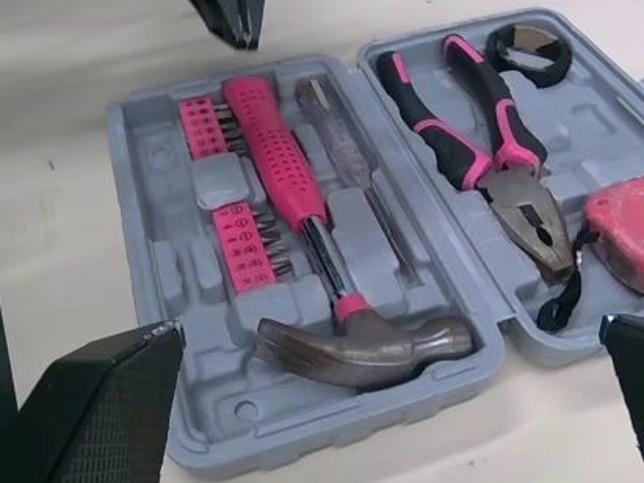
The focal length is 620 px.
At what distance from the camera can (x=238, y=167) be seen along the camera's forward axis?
11.02 inches

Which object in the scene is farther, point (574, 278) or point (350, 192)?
point (350, 192)

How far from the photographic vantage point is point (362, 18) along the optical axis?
39.3 cm

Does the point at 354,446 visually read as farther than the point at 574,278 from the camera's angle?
No

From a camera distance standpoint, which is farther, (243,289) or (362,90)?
(362,90)

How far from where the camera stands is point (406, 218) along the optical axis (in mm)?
258

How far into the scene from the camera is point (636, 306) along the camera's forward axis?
228 millimetres

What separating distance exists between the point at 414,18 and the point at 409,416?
272 millimetres

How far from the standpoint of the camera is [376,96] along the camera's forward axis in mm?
313

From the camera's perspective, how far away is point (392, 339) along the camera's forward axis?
0.712 ft

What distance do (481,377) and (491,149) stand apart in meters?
0.124

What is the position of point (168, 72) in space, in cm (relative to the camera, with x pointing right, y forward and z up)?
(-8.8, 36.1, 9.7)

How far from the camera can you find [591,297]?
0.774 ft

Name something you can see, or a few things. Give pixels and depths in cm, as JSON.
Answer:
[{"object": "hammer", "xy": [362, 342], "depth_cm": 21.4}, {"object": "pliers", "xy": [488, 159], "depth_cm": 27.3}]

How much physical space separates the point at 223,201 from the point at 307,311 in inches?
2.66

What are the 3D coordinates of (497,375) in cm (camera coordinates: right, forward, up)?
(6.6, 22.4, -5.0)

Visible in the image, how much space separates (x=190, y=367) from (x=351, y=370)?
59 millimetres

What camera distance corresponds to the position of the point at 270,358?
214mm
